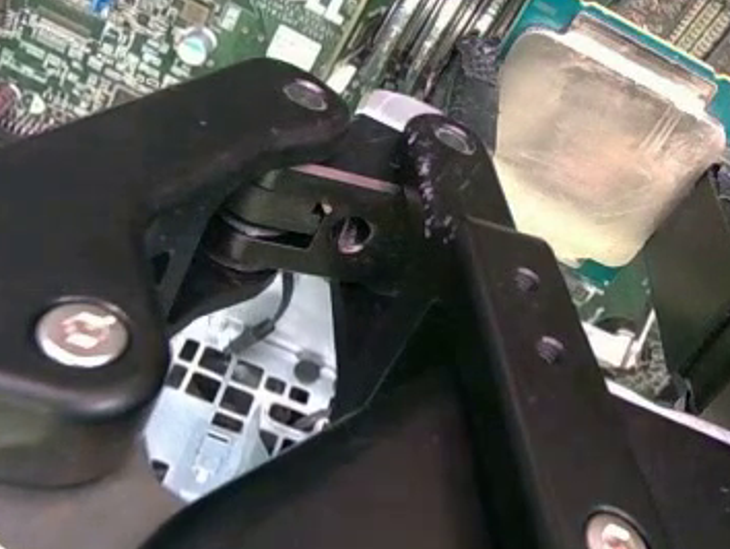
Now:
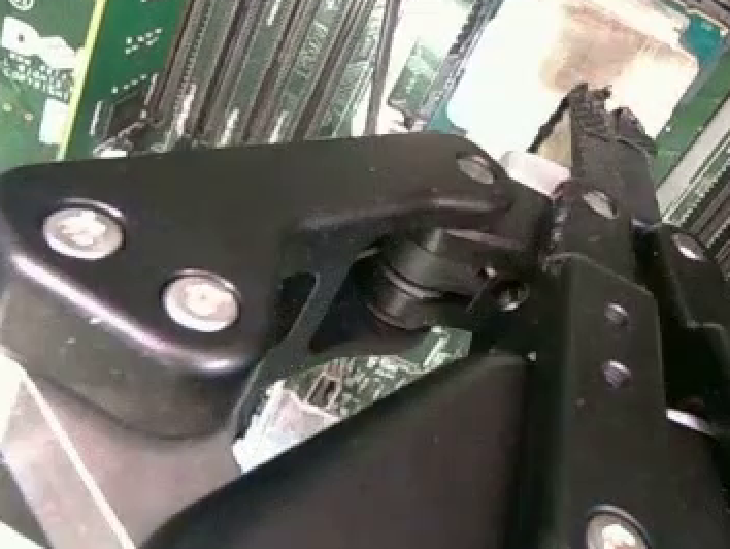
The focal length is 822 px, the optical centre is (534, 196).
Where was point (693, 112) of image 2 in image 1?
out of view
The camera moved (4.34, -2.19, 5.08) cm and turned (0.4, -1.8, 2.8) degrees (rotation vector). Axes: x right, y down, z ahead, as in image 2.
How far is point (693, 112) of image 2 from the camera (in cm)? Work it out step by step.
In image 1: out of view, so can't triangulate
Estimated depth: about 18.2 cm
